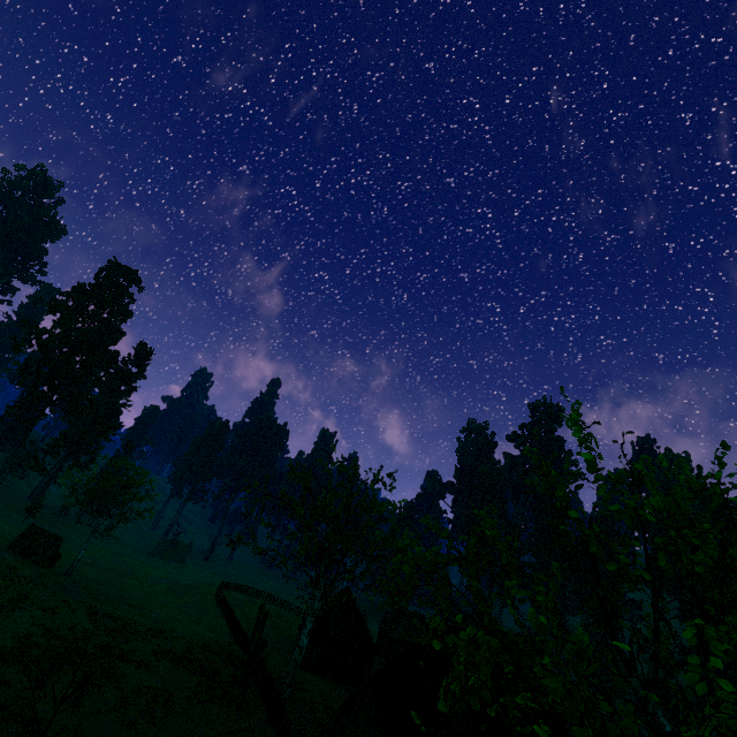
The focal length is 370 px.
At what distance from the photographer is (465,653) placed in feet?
13.1

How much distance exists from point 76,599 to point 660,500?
3885 centimetres

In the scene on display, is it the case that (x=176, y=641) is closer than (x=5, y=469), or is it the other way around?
(x=176, y=641)

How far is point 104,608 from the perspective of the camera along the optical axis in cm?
2930

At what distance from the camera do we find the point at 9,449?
77000 millimetres

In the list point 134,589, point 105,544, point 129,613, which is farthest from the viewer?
point 105,544

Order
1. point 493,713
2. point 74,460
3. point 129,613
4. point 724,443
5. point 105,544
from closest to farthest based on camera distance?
point 493,713, point 724,443, point 129,613, point 105,544, point 74,460

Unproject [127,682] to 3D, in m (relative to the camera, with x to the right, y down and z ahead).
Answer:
(-13.50, 17.56, 20.62)

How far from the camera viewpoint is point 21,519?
51.4 meters

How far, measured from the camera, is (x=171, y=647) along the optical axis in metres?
27.2

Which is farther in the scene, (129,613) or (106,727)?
(129,613)

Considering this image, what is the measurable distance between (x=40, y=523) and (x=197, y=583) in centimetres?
2867

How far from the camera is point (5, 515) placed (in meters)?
49.0

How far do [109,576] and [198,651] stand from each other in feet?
77.9

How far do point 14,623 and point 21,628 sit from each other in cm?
54

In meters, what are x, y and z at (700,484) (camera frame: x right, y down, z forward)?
(7.41, 2.58, 8.22)

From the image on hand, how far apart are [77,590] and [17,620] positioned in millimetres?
9246

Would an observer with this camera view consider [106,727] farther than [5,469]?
No

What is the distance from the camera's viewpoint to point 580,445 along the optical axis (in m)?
8.13

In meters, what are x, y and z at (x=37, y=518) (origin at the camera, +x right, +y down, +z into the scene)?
(-52.59, 23.87, 58.53)

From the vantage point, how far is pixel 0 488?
63969 mm

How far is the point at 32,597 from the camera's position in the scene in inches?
995

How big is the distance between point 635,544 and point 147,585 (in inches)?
2214
